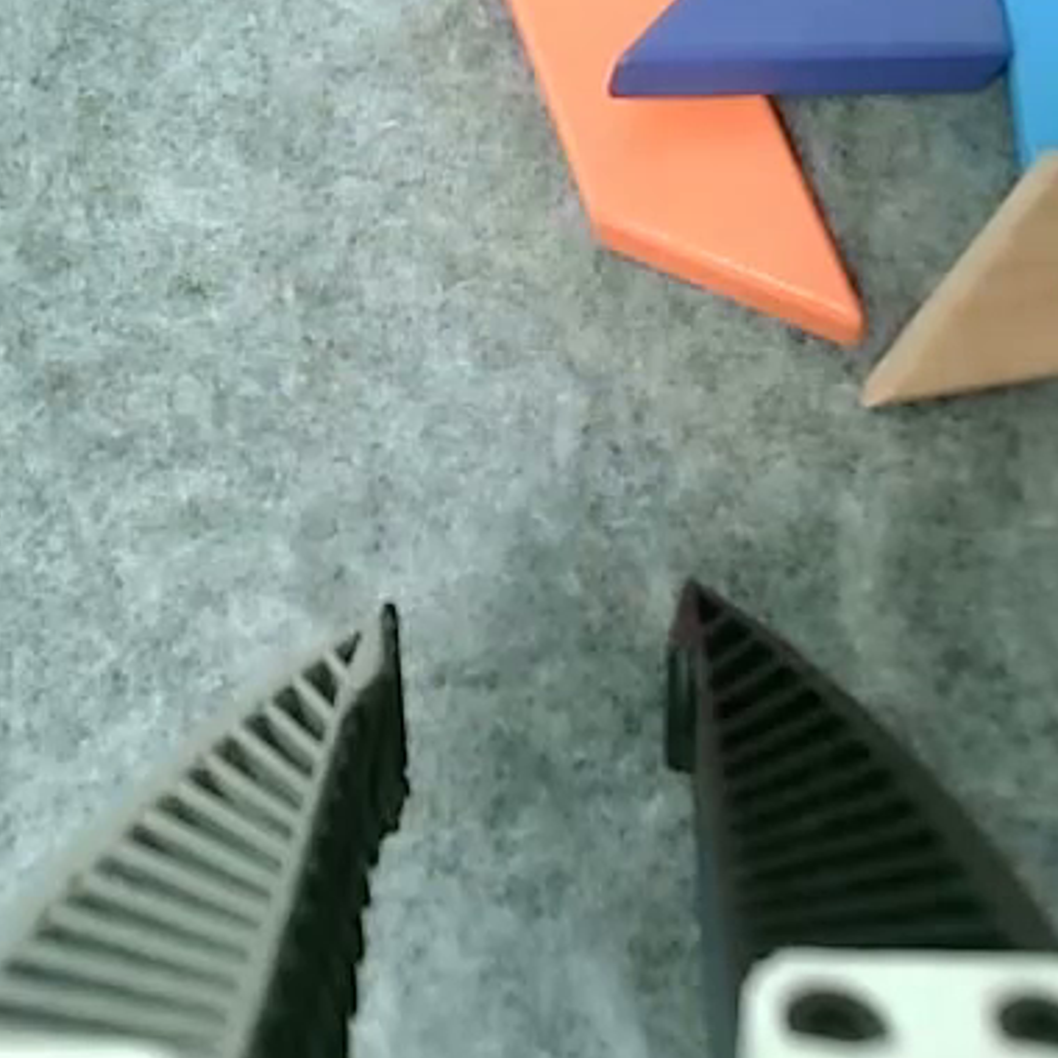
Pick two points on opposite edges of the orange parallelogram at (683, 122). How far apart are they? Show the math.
Real size ≈ 2.3 cm
Endpoints: (572, 172), (747, 94)
Size in the image = √((747 - 572)² + (172 - 94)²) = 192 px
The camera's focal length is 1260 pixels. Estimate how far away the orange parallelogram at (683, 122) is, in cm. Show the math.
Distance from the camera = focal length · real size / size in the image = 1260 · 2.3 / 192 = 15.1 cm
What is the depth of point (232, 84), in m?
0.160
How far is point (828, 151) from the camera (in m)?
0.149
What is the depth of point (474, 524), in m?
0.146
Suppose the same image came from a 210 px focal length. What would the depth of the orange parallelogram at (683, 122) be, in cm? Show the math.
Distance from the camera = focal length · real size / size in the image = 210 · 2.3 / 192 = 2.5 cm
